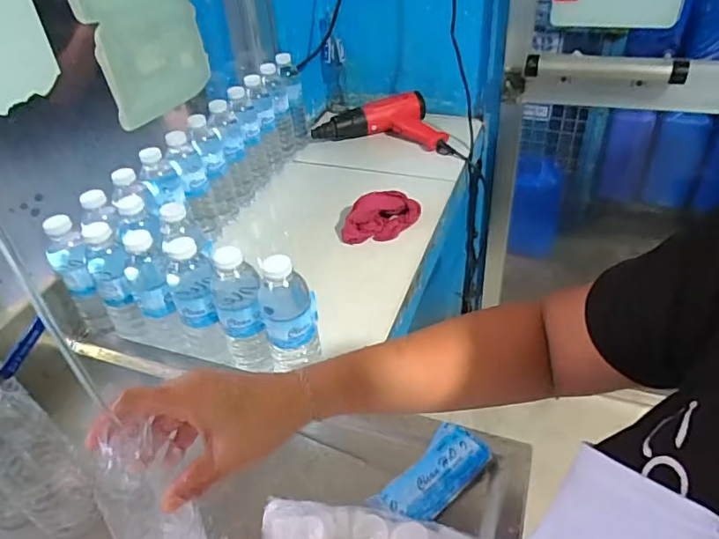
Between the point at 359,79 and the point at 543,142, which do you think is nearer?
the point at 359,79

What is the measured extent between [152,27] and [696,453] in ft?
2.82

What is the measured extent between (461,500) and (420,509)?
0.04m

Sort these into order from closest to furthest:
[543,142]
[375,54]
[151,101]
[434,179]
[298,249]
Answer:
[151,101] < [298,249] < [434,179] < [375,54] < [543,142]

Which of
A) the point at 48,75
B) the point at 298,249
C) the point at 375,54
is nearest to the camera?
the point at 48,75

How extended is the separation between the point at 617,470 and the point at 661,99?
3.310 ft

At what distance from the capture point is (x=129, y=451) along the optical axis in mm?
346

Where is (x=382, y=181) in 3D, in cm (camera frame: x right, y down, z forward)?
(4.9, -18.2, 110.2)

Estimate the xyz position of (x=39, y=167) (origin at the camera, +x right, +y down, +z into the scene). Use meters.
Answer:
(-0.411, -0.130, 0.679)

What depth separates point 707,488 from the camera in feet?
0.73

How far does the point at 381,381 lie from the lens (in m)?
0.40

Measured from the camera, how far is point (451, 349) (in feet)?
1.35

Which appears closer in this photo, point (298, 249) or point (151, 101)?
point (151, 101)

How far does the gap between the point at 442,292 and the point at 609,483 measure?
1319 mm

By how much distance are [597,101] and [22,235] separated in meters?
1.06

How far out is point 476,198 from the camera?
135.8 centimetres

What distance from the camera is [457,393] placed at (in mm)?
413

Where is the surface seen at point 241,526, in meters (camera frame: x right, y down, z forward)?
(-0.115, 0.252, 0.519)

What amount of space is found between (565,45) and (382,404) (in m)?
1.79

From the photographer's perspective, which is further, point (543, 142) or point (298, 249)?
point (543, 142)

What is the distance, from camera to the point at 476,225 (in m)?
1.45

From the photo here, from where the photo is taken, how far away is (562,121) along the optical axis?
2.05 m

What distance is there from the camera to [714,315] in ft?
0.87
